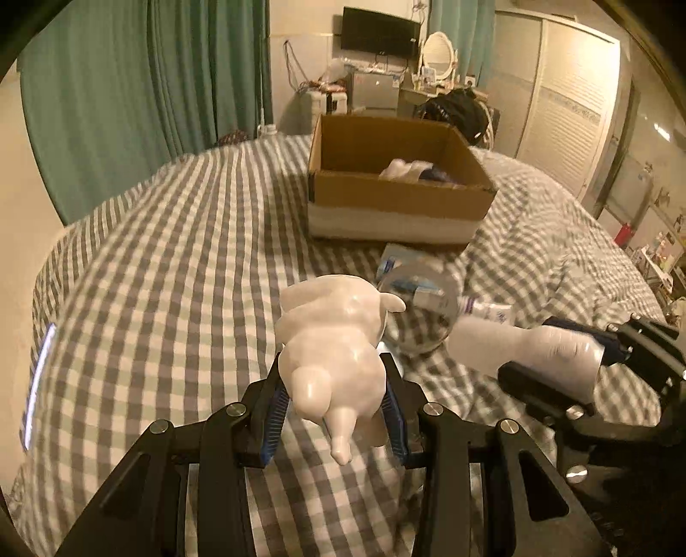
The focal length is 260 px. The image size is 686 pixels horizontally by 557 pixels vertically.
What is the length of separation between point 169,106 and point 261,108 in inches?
30.49

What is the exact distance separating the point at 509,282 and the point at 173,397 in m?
0.335

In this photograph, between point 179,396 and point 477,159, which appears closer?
point 179,396

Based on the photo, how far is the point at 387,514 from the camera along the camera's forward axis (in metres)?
0.126

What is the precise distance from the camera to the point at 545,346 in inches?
3.71

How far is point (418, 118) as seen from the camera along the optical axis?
3.931 ft

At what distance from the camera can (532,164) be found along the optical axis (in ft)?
5.917

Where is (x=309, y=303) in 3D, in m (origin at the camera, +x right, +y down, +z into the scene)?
(-0.009, 0.004, 0.095)

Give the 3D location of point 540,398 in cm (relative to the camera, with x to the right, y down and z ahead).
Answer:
(9.2, 4.7, 8.4)

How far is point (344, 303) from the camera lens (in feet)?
0.305

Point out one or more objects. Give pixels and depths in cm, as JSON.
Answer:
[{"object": "blue-white packet", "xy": [399, 261], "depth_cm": 29.0}, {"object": "white animal figurine", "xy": [332, 339], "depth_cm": 8.4}, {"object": "open cardboard box", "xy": [399, 201], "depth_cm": 26.3}, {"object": "checked bedcover", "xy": [172, 256], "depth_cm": 20.1}]

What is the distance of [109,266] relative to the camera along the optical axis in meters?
0.160

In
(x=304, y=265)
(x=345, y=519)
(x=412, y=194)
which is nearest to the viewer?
(x=345, y=519)

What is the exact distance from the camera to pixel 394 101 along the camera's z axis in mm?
1622

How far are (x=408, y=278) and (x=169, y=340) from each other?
0.761 feet

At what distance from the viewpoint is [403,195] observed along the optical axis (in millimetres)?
257

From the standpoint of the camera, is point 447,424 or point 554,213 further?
point 554,213

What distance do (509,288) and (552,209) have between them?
0.792 ft
